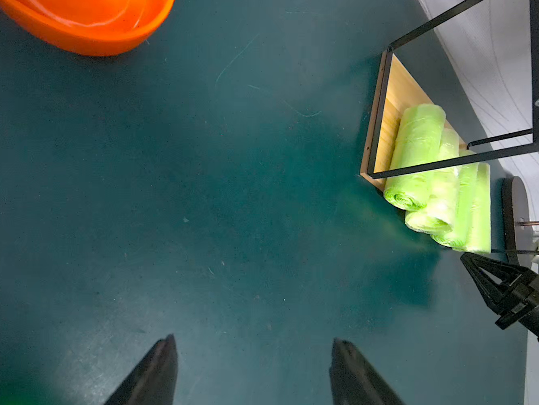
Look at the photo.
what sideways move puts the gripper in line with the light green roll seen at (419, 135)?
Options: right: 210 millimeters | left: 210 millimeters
right: 210 millimeters
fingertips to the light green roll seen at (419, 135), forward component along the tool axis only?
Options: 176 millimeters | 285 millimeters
285 millimeters
